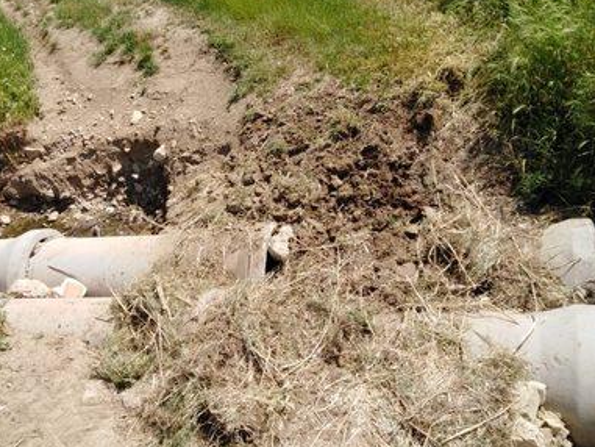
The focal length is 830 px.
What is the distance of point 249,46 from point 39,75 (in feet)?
8.73

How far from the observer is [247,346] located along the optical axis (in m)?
5.02

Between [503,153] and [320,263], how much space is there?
1.66 metres

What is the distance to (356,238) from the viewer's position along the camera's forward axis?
6.05 meters

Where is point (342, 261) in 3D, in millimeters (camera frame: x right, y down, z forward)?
(312, 268, 5844)

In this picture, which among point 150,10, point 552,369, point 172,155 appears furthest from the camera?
point 150,10

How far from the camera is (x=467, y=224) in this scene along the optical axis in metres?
5.96

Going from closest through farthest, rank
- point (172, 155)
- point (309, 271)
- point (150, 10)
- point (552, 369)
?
point (552, 369)
point (309, 271)
point (172, 155)
point (150, 10)

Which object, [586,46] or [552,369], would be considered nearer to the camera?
[552,369]

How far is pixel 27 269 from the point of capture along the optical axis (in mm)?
6359

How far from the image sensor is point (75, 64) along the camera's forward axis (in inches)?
365

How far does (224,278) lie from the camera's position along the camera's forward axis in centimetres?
572

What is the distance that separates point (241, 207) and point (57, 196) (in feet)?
8.79

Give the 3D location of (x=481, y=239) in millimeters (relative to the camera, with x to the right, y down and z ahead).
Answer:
(1235, 114, 5738)

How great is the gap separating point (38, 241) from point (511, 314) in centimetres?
371

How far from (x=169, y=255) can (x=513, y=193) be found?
2550 millimetres

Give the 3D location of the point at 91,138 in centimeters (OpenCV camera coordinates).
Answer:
(-210, -87, 833)

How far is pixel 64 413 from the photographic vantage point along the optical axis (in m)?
4.96

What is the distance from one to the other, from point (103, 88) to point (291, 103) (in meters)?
2.52

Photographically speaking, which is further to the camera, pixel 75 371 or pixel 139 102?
pixel 139 102

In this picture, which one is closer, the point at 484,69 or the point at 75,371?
the point at 75,371

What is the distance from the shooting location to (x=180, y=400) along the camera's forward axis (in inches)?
191

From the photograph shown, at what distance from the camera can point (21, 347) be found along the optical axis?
545 cm
